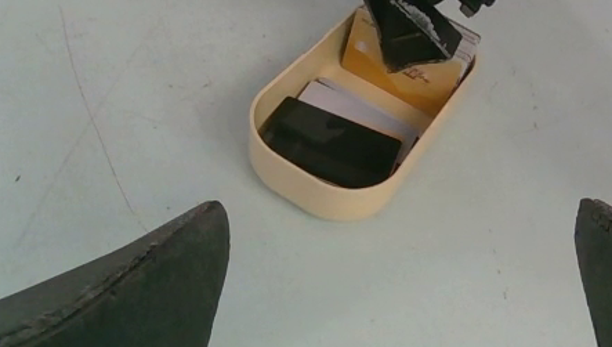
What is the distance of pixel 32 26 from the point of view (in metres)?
0.449

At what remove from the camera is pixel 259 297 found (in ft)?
1.136

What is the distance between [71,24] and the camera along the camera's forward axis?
1.489 feet

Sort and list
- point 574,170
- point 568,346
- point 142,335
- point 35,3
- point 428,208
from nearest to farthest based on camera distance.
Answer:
point 142,335
point 568,346
point 428,208
point 574,170
point 35,3

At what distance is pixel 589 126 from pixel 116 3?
15.10 inches

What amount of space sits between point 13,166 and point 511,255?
310 mm

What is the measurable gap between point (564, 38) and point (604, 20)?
6.8cm

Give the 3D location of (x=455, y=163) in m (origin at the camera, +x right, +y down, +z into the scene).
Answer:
(0.108, -0.007, 0.418)

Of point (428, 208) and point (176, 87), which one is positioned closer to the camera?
point (428, 208)

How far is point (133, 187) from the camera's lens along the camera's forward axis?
381 millimetres

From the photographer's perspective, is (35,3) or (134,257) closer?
(134,257)

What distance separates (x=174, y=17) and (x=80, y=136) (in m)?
0.127

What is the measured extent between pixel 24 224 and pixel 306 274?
0.518 ft

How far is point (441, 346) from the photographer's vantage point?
33.8cm

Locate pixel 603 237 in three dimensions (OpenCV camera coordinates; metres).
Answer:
(0.064, 0.014, 0.121)

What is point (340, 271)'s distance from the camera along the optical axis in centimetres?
36.0

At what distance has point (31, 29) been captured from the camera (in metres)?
0.447

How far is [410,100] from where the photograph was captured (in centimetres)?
42.9

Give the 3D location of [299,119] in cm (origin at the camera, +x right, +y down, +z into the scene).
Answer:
(-0.3, -3.6, 39.8)

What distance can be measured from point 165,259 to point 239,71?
34.3 centimetres

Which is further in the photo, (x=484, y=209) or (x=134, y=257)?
(x=484, y=209)

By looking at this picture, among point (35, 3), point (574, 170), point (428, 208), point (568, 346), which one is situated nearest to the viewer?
point (568, 346)

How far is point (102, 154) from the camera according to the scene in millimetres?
392
